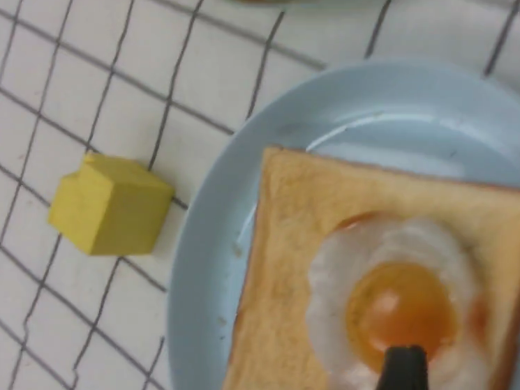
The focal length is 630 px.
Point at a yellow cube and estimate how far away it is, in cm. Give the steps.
Pixel: (111, 199)
Edges: (91, 254), (128, 159)
Apparent size = √((128 - 91)² + (254 - 159)²) = 102 px
Actual size ≈ 4.9 cm
Depth = focal length · actual size / apparent size = 630 · 4.9 / 102 = 30.3 cm
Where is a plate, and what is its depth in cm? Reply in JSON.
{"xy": [412, 116], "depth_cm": 23.3}
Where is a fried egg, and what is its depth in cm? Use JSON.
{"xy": [393, 277], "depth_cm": 21.5}
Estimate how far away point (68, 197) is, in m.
0.29
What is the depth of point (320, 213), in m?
0.24
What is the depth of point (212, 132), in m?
0.29
